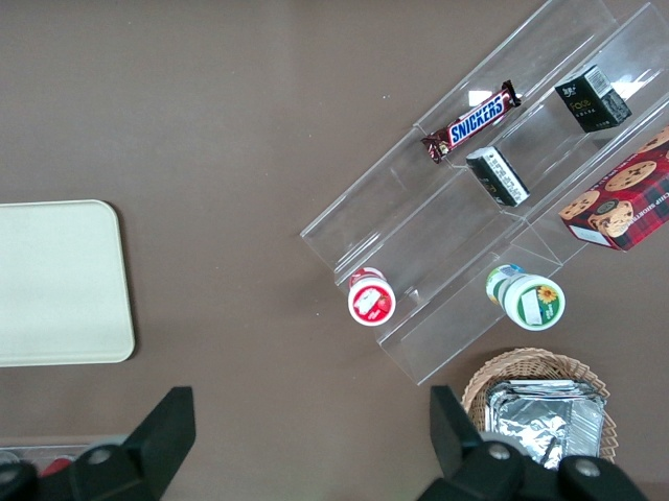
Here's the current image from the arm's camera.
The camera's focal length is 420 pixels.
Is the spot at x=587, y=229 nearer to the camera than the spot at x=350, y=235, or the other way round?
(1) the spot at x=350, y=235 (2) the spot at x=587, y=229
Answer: (2) the spot at x=587, y=229
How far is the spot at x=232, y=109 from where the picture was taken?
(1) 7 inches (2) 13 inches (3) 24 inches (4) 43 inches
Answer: (3) 24 inches
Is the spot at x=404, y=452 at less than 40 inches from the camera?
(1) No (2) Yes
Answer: (2) Yes
